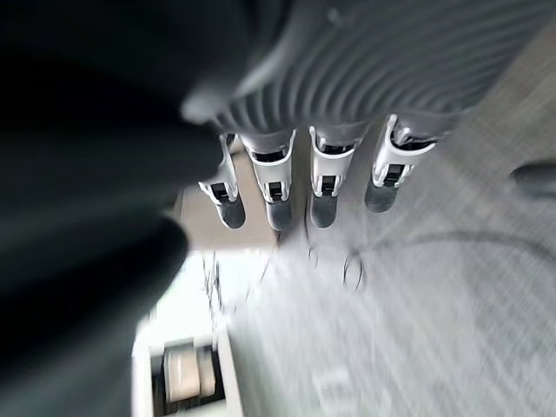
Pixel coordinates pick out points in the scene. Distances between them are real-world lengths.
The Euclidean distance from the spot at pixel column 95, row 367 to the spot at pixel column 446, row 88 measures 4.6 in.
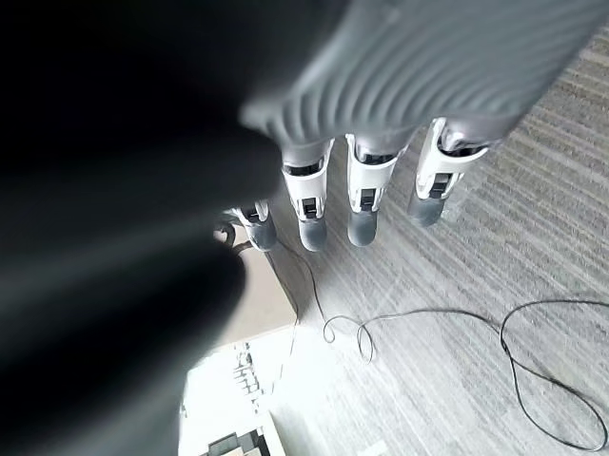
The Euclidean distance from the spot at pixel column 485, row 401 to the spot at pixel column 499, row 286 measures 10.4 in.
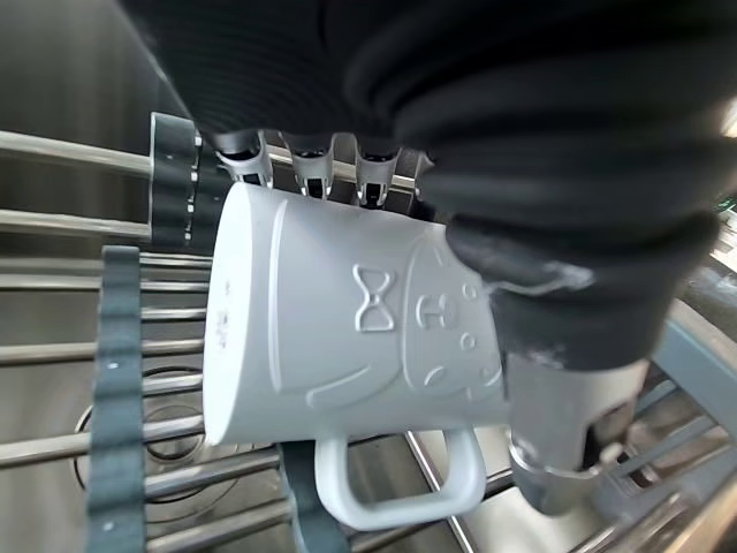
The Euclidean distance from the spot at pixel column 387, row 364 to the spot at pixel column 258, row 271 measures 1.5 in.
